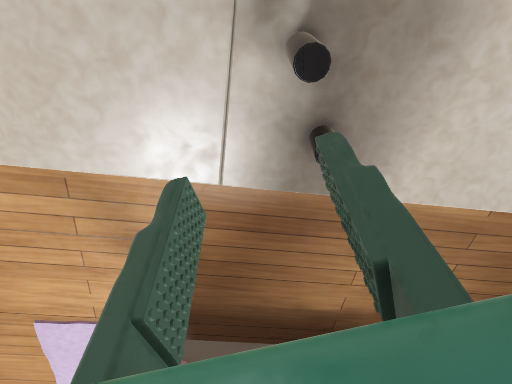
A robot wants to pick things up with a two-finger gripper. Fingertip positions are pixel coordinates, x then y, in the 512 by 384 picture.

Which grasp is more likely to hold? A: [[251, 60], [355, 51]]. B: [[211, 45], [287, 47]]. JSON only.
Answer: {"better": "A", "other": "finger_hits_object"}

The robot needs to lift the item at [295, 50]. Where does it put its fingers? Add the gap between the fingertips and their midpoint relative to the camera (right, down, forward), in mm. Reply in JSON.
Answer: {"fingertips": [[277, 77], [331, 25]], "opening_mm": 43, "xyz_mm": [29, -86, 199]}

